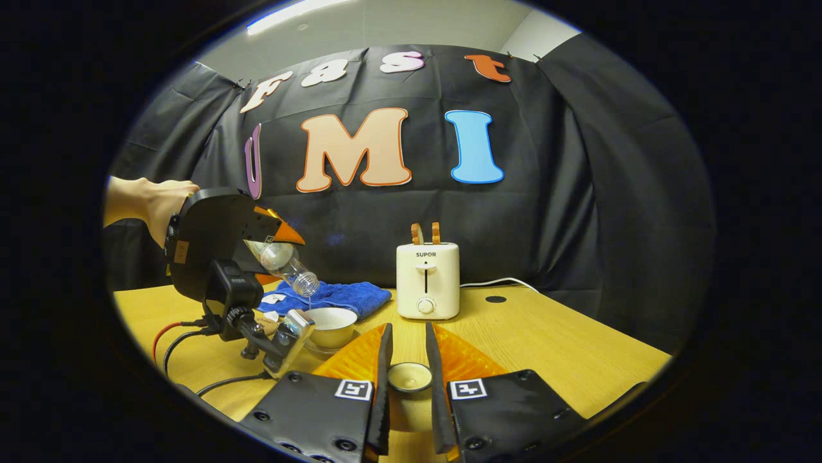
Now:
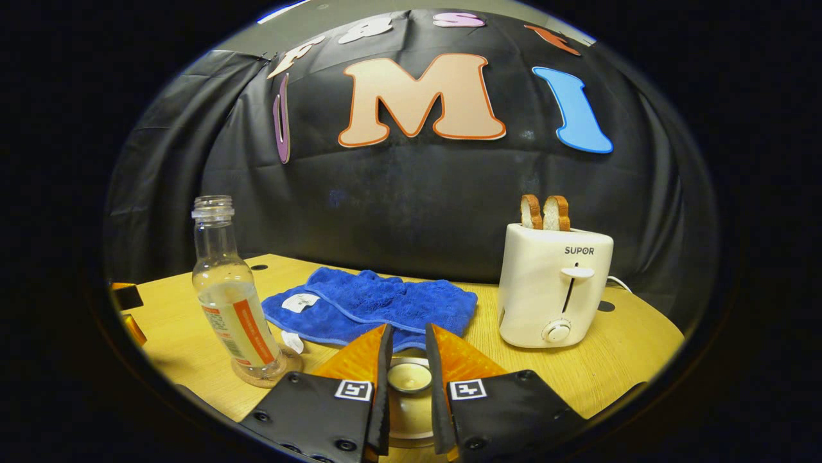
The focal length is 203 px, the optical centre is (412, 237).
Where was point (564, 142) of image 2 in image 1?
[456, 179]
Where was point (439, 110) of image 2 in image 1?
[365, 164]
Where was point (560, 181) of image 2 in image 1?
[451, 209]
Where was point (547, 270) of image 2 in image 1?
[409, 267]
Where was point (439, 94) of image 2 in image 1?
[366, 149]
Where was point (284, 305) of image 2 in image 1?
[262, 300]
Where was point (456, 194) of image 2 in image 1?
[376, 224]
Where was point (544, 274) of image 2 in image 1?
[409, 269]
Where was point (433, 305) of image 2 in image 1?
[355, 294]
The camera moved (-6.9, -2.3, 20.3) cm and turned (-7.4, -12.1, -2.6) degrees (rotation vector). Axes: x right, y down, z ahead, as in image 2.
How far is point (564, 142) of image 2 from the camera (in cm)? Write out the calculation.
Match in image 1: (456, 179)
Lens distortion: too large to triangulate
Depth by eye ≈ 30.9 cm
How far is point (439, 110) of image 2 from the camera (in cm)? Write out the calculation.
Match in image 1: (365, 164)
Lens distortion: too large to triangulate
Depth by eye ≈ 36.2 cm
